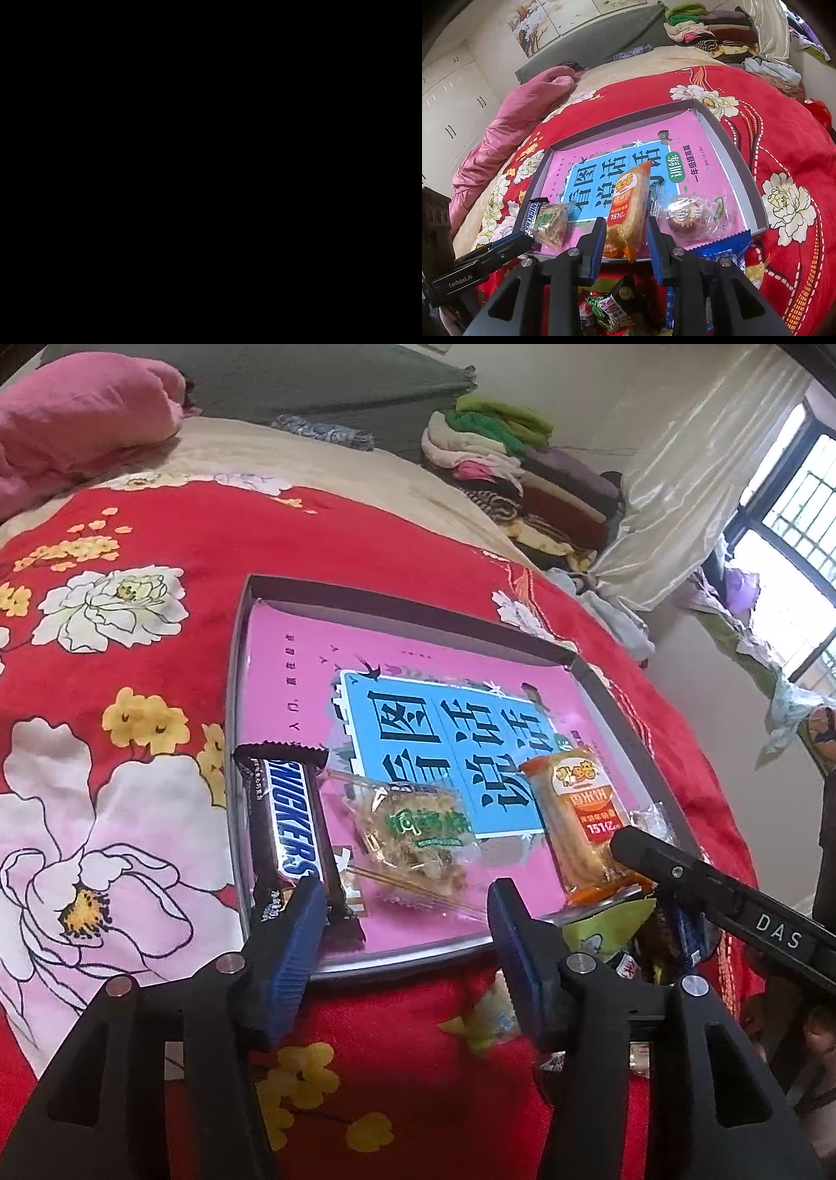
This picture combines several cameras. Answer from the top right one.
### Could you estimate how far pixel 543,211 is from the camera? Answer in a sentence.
From the lens, pixel 543,211 is about 185mm away.

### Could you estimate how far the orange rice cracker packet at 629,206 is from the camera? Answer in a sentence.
From the lens, the orange rice cracker packet at 629,206 is about 132mm away.

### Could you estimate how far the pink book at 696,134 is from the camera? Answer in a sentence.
From the lens, the pink book at 696,134 is about 203mm away.

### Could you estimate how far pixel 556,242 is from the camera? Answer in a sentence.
From the lens, pixel 556,242 is about 167mm away.

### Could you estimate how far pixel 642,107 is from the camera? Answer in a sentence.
From the lens, pixel 642,107 is about 323mm away.

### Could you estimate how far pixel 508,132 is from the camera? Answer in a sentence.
From the lens, pixel 508,132 is about 555mm away.

